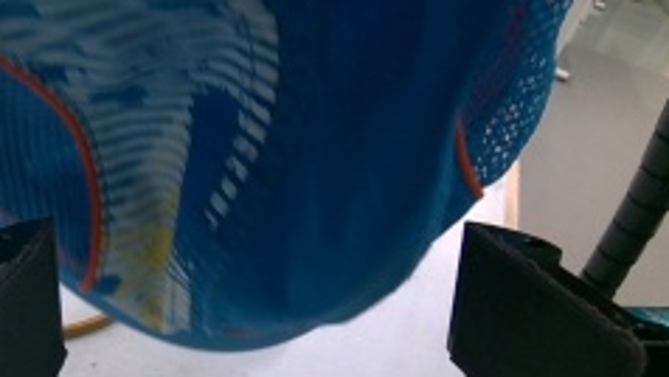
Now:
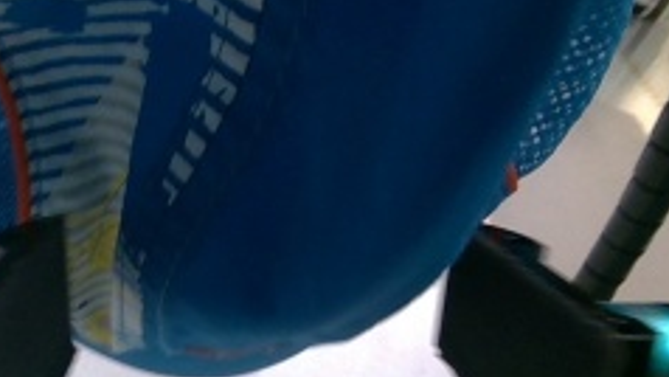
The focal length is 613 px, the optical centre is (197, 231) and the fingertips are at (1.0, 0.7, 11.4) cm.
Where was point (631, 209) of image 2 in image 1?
[639, 194]
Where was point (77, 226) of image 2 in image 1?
[135, 239]
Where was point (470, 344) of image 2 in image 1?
[482, 346]
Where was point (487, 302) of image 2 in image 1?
[500, 304]
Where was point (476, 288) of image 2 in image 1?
[488, 290]
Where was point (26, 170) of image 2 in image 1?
[98, 199]
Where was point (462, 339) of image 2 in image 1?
[473, 340]
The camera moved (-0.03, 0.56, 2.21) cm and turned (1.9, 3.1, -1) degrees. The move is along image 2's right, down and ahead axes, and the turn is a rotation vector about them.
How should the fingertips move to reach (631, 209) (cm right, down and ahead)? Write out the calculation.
In image 1: (639, 194)
Lens distortion: small
With the camera's turn undone = (639, 194) rotated by (-1.9, -3.1, 1) degrees = (590, 222)
Shift in x = 590 − 631 = -41 px
Pixels from centre = 590 − 197 = 393 px
Depth = (focal length × move right − pixels from centre × move ahead) ÷ shift = (613 × (-0.03) − 393 × 2.21) ÷ (-41) = (-18.39 − 868.53) ÷ (-41) = -886.92 ÷ (-41) = 21.6 cm
Right of the camera ≈ 15.5 cm
Down from the camera ≈ -0.8 cm
Offset = (right, down, depth) − fingertips = (15.5, -0.8, 21.6) − (1.0, 0.7, 11.4) = (14.5, -1.5, 10.2) cm
Would closing now pinch that exact spot? no
